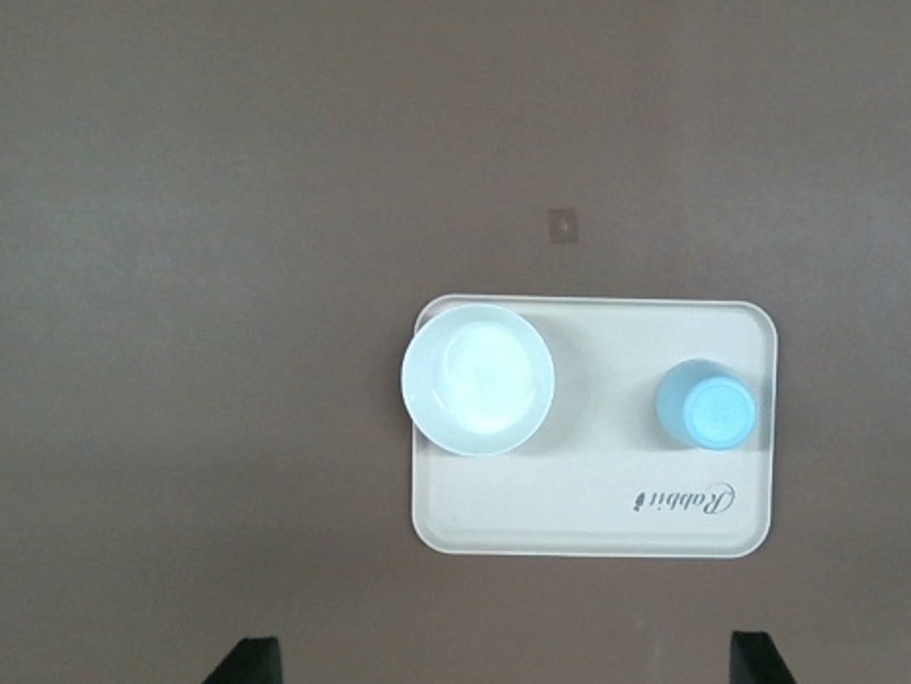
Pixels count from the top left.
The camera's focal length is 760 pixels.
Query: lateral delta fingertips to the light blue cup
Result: 11.7 cm to the right
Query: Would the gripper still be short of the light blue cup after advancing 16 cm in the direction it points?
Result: Yes
